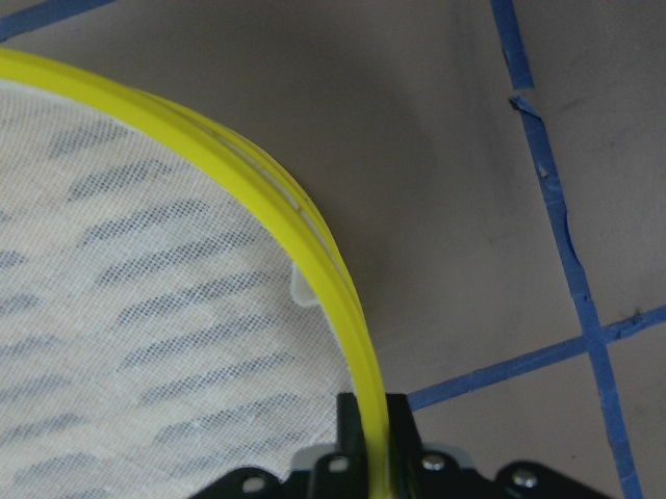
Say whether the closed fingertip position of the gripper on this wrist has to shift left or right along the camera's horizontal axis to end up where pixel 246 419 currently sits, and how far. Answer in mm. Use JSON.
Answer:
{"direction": "left", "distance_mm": 41}

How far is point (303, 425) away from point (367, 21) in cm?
17.9

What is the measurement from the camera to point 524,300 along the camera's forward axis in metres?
0.249

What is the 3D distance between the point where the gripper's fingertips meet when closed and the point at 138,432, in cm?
7.7

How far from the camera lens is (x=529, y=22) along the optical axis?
0.748 feet

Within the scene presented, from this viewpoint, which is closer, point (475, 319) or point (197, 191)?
point (197, 191)

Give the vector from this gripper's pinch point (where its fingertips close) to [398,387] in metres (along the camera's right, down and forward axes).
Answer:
(0.021, 0.015, 0.094)

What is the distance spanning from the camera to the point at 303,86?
9.02 inches

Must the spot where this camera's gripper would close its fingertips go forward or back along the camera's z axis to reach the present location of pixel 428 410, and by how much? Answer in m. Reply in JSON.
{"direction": "forward", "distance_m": 0.096}

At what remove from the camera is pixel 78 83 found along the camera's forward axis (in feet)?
0.330

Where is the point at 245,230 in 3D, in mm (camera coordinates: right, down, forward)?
(-27, -6, 144)

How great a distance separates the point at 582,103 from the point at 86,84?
8.70 inches

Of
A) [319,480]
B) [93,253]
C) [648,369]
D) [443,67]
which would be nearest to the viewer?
[319,480]

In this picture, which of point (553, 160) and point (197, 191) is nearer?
point (197, 191)

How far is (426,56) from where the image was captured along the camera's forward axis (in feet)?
0.751

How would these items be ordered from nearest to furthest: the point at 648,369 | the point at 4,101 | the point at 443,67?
1. the point at 4,101
2. the point at 443,67
3. the point at 648,369

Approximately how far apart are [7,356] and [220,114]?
13.3cm

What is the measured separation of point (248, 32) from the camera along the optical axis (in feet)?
0.737

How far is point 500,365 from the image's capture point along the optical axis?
0.254 metres

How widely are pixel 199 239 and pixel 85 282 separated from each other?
1.54 inches

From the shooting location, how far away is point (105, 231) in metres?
0.147

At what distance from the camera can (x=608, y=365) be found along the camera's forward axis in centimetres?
25.6

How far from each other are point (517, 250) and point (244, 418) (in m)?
0.159

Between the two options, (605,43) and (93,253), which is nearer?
(93,253)

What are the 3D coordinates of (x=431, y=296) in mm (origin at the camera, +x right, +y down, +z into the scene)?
(49, 24, 247)

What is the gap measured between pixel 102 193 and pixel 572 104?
0.213m

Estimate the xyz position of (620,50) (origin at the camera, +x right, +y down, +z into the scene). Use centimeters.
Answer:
(13.7, -9.6, 23.2)
